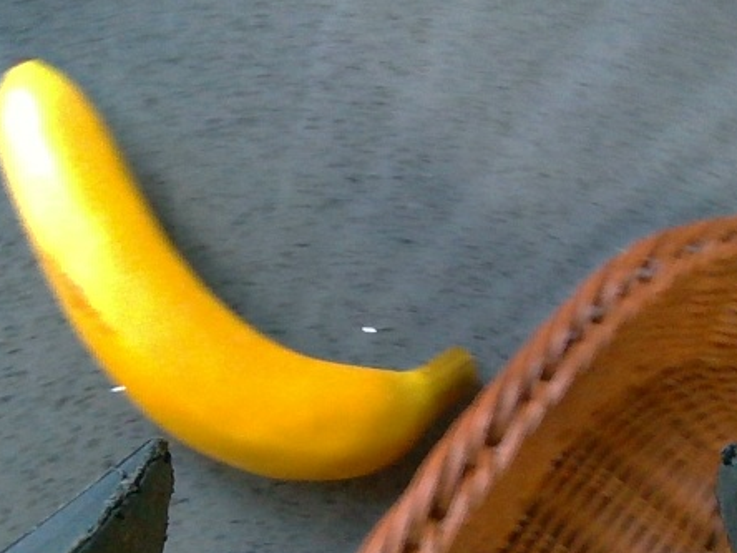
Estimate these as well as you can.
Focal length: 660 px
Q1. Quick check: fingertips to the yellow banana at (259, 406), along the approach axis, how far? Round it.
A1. 0.07 m.

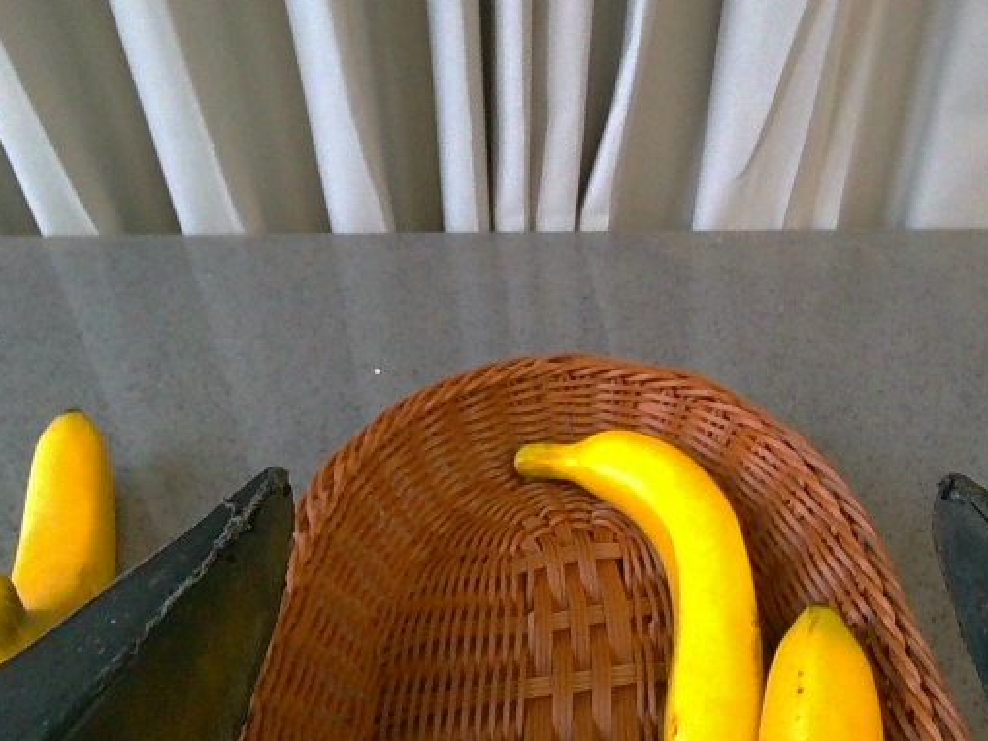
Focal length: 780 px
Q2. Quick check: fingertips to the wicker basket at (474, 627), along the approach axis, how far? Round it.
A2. 0.14 m.

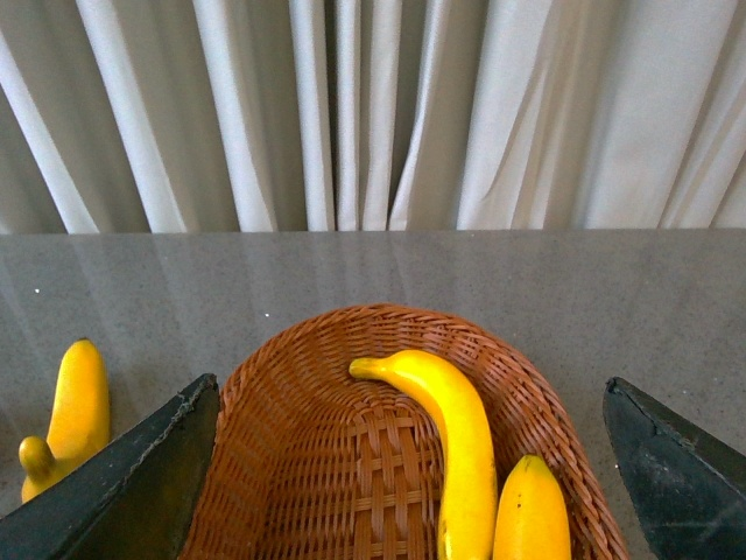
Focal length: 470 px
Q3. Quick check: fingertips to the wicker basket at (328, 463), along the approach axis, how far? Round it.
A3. 0.14 m.

